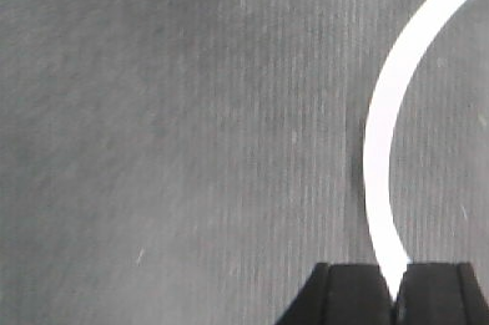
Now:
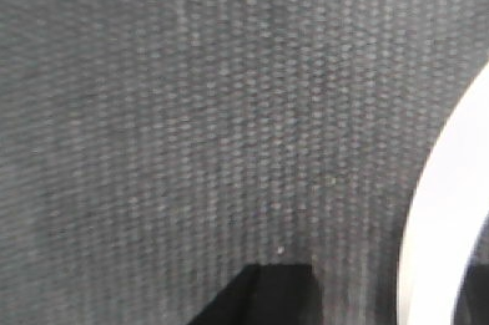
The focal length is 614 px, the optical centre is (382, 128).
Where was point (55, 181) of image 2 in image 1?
[168, 93]
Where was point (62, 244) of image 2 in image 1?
[169, 132]
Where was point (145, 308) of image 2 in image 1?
[215, 173]
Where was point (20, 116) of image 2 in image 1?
[151, 55]
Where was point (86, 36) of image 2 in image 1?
[191, 9]
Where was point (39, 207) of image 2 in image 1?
[157, 109]
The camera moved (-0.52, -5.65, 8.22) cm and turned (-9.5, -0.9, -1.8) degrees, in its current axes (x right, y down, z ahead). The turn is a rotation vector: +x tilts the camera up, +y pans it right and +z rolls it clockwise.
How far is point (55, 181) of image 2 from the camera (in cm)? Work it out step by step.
In image 1: (168, 93)
Lens distortion: small
Without the rotation = (168, 93) rotated by (9.5, 0.9, 1.8) degrees = (177, -17)
Disparity in y = -17 - 181 = -198 px
Pixels from centre = -17 - 128 = -145 px
Depth = (focal length × move down - pixels from centre × move ahead) / disparity = (614 × (-5.65) - (-145) × 8.22) / (-198) = (-3469.1 - (-1191.9)) / (-198) = -2277.2 / (-198) = 11.5 cm
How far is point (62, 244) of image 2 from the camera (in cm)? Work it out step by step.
In image 1: (169, 132)
Lens distortion: small
Without the rotation = (169, 132) rotated by (9.5, 0.9, 1.8) degrees = (179, 23)
Disparity in y = 23 - 244 = -221 px
Pixels from centre = 23 - 128 = -105 px
Depth = (focal length × move down - pixels from centre × move ahead) / disparity = (614 × (-5.65) - (-105) × 8.22) / (-221) = (-3469.1 - (-863.1)) / (-221) = -2606 / (-221) = 11.8 cm
